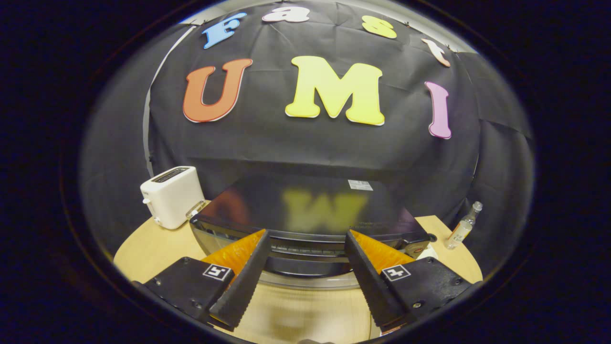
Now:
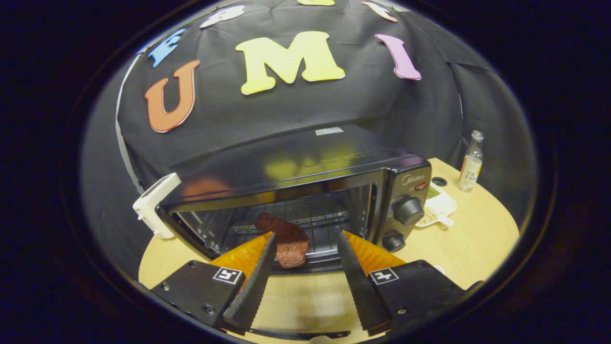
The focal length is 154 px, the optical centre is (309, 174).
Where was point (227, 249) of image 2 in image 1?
hidden
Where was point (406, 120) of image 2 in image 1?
[422, 176]
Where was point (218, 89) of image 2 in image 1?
[263, 99]
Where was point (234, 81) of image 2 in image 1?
[281, 96]
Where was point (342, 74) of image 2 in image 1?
[382, 122]
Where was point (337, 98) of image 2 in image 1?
[370, 144]
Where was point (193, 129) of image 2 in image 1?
[225, 131]
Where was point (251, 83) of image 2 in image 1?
[297, 106]
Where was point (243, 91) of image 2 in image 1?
[286, 112]
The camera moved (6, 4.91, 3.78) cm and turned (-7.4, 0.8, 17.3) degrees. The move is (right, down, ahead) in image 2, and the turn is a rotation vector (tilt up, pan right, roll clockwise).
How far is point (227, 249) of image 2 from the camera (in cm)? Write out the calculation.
Same point in image 1: hidden, so can't triangulate
Estimated depth ≈ 20.7 cm
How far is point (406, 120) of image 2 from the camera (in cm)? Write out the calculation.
Same point in image 1: (422, 176)
Lens distortion: too large to triangulate
Estimated depth ≈ 49.8 cm
